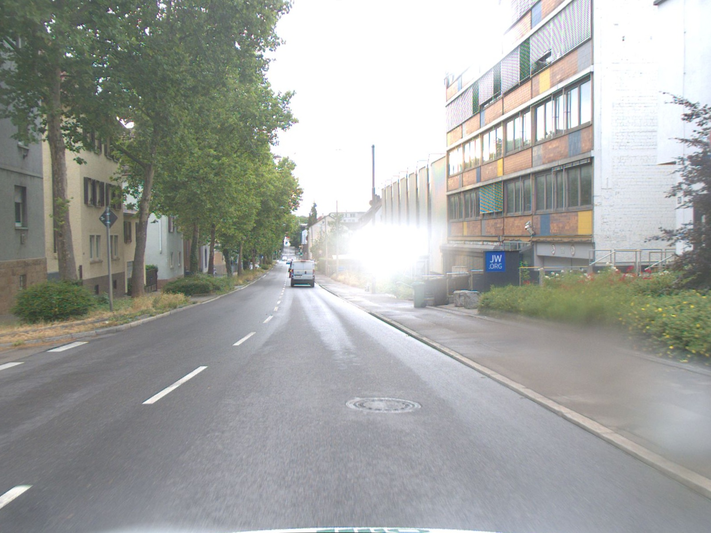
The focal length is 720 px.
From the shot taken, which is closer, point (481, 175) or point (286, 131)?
point (286, 131)

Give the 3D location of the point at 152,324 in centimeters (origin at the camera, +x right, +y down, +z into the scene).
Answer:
(-548, 148, 1920)

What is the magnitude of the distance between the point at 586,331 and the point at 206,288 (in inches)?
1106

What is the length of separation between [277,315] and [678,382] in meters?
15.7

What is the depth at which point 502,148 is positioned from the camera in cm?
4170

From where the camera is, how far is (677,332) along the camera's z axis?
1063 cm

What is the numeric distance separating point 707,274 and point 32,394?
12.3 m

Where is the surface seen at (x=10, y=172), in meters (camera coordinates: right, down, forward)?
(-13.24, -3.46, 27.17)

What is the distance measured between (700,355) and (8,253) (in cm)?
2464

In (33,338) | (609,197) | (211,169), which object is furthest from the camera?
(211,169)

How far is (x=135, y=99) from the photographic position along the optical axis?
74.7 feet

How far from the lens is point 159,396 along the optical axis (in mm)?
8474

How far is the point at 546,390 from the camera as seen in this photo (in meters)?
8.50

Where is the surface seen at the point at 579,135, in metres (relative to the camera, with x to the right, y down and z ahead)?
(9.55, -5.34, 30.88)

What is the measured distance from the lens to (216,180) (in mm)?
35450

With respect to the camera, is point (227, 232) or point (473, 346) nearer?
point (473, 346)

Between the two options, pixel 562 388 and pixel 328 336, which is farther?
pixel 328 336

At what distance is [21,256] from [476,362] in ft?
74.9

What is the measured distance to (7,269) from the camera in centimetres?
2664

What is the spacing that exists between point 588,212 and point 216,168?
60.3 feet

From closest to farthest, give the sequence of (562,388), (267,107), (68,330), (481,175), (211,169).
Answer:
1. (562,388)
2. (68,330)
3. (211,169)
4. (267,107)
5. (481,175)

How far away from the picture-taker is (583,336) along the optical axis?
13.8 m

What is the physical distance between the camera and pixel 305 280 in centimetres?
6138
